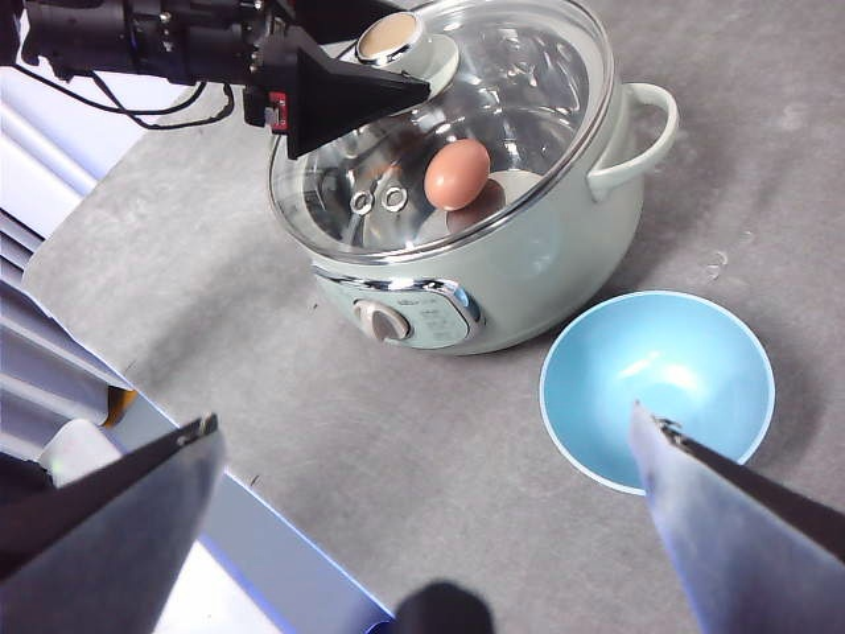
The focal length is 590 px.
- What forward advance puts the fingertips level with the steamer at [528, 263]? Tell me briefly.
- The steamer at [528, 263] is 21.8 cm ahead.
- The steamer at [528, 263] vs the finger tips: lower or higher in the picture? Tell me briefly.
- The steamer at [528, 263] is higher in the picture.
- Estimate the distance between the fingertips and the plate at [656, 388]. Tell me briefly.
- roughly 27.1 cm
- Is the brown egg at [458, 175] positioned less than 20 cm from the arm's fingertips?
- No.
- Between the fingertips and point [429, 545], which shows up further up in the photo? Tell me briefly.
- The fingertips are further up in the photo.
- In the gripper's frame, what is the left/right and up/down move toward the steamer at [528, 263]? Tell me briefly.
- The gripper should go 5.6 cm right and 2.5 cm down.
